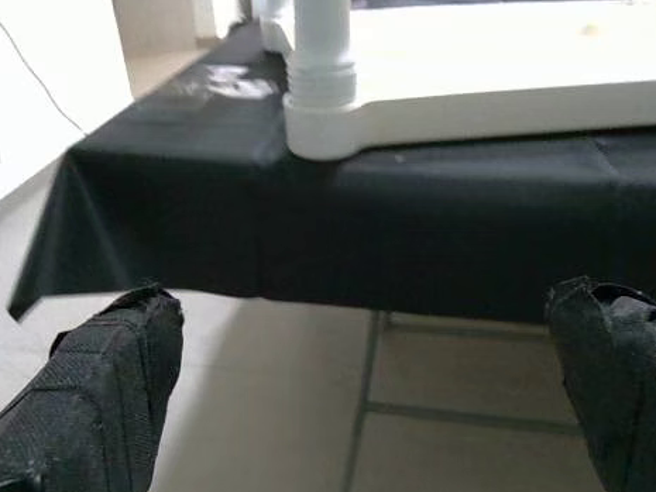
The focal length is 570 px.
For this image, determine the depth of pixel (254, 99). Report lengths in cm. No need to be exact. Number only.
49
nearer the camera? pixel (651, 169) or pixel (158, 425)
pixel (158, 425)
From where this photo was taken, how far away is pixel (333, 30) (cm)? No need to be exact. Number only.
33
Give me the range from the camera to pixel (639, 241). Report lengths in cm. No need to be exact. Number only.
34
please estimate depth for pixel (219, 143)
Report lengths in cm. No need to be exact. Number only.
40
